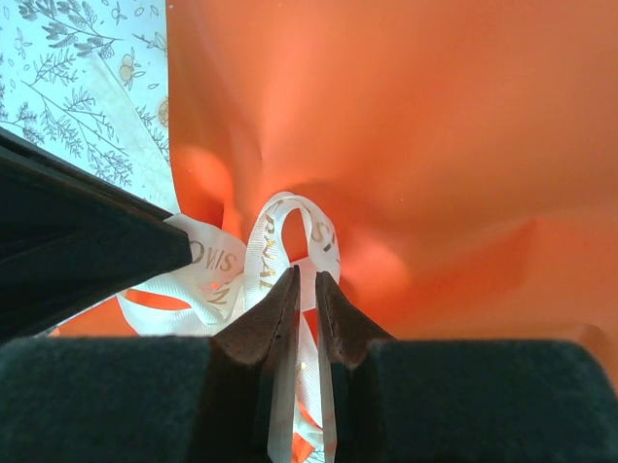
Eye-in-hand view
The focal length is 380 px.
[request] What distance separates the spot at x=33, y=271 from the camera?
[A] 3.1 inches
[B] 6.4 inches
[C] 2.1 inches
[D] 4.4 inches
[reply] D
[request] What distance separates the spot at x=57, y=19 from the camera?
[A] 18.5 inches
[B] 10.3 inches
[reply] B
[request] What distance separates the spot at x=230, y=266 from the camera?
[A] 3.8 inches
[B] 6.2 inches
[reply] B
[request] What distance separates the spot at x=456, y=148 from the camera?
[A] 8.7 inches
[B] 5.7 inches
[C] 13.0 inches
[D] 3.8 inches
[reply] B
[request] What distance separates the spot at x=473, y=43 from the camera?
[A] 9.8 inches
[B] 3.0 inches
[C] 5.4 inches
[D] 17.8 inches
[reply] C
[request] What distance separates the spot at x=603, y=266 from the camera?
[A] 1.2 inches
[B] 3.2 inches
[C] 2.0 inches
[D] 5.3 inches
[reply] D
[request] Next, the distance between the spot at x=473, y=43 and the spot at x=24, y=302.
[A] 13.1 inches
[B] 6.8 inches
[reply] B
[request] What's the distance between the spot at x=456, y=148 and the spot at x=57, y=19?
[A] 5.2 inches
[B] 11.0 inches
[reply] B
